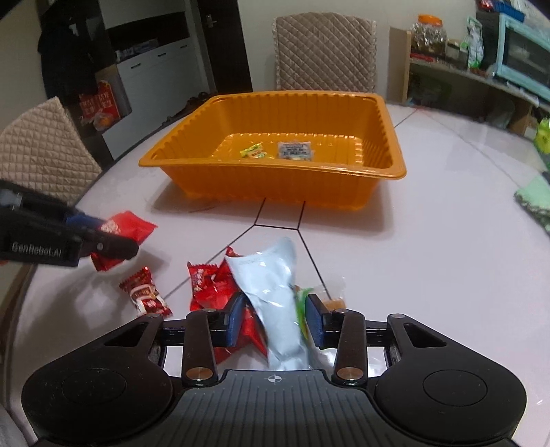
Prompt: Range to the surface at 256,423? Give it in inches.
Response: Somewhere near 1.6 inches.

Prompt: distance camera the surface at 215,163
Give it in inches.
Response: It's 8.9 inches away.

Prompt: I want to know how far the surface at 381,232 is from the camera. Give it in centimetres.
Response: Roughly 23.8 centimetres.

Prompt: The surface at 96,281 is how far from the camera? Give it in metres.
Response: The camera is 0.239 metres from the surface at 96,281.

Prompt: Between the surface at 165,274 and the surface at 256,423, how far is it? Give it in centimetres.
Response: It comes to 22.0 centimetres.

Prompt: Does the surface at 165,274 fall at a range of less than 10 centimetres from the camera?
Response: no

